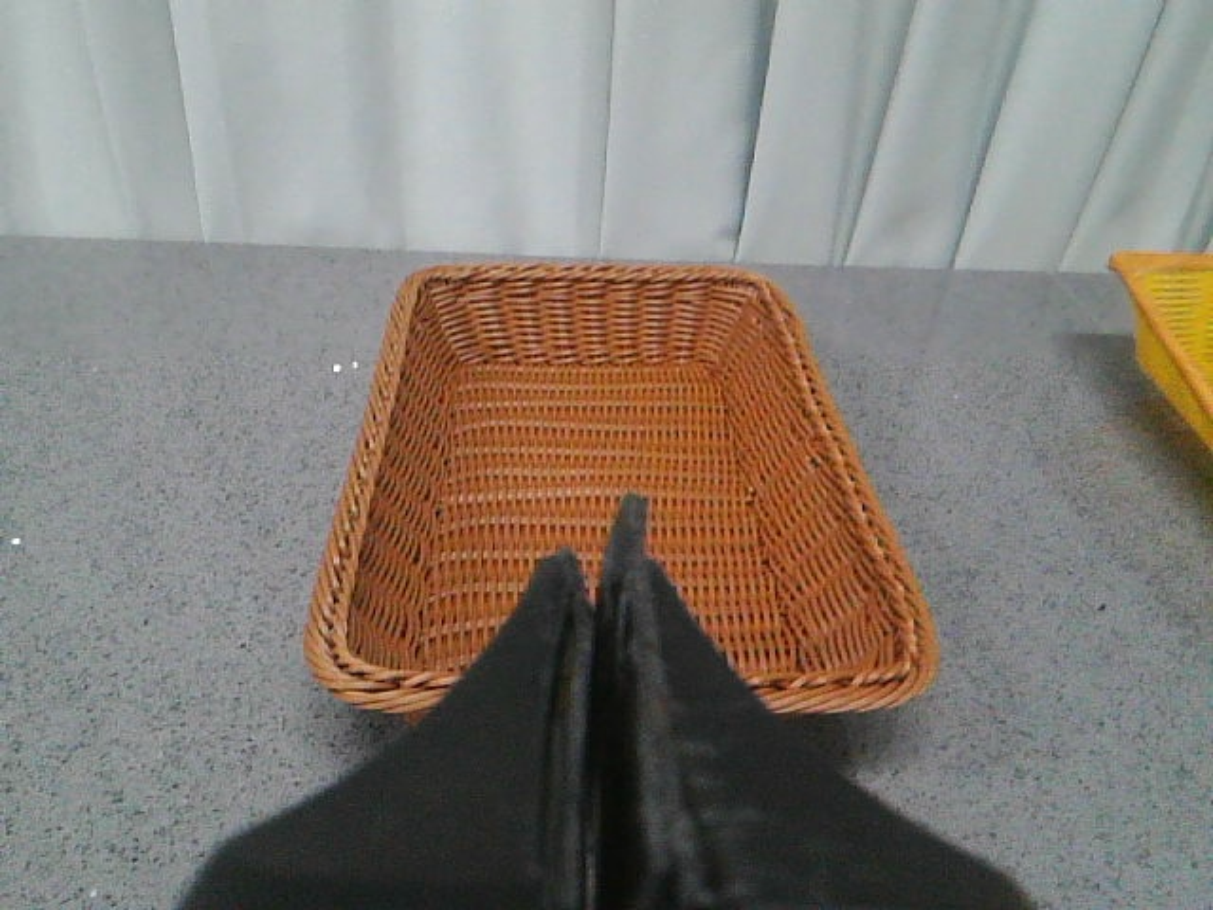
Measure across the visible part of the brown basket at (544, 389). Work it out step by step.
Actual size ≈ 24.2 cm
Edge pixels: (345, 488), (870, 488)
Size in the image = 870 - 345 = 525 px
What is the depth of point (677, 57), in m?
0.679
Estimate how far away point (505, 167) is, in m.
0.721
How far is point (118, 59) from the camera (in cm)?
66.3
